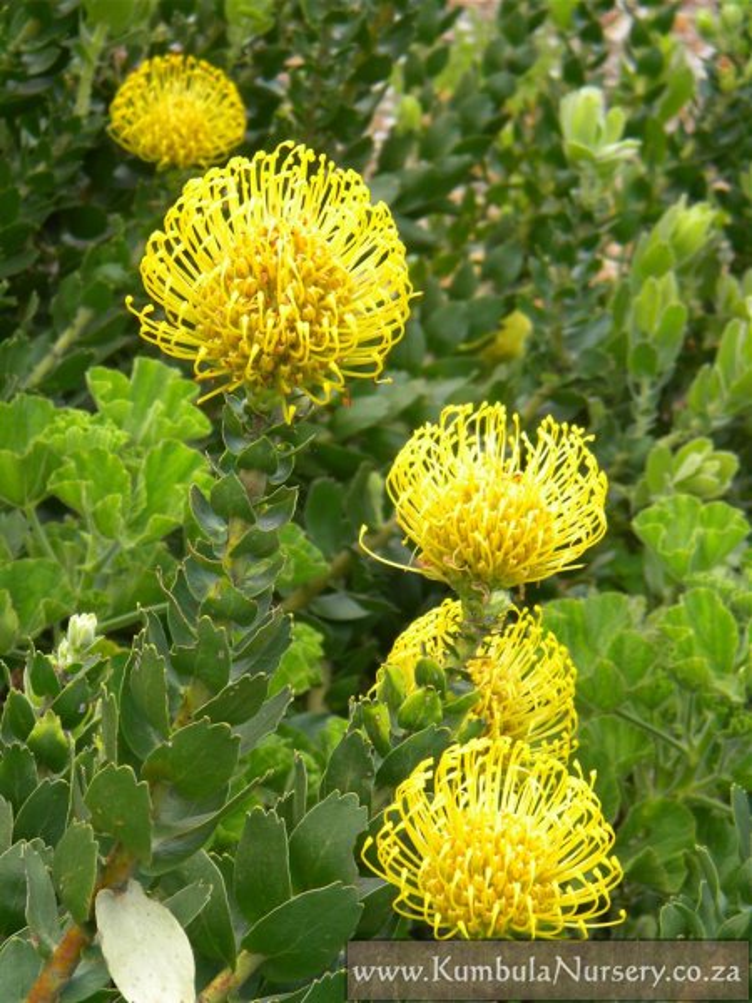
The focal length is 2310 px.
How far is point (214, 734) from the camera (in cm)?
66.0
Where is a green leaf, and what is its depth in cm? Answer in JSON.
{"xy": [149, 402], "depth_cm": 94.8}
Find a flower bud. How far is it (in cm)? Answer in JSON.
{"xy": [49, 743], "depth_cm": 74.2}
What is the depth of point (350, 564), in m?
1.10
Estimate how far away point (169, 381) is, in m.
0.94
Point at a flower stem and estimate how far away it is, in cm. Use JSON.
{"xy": [333, 572], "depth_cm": 109.9}
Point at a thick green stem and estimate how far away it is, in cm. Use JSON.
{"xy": [89, 71], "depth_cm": 110.1}
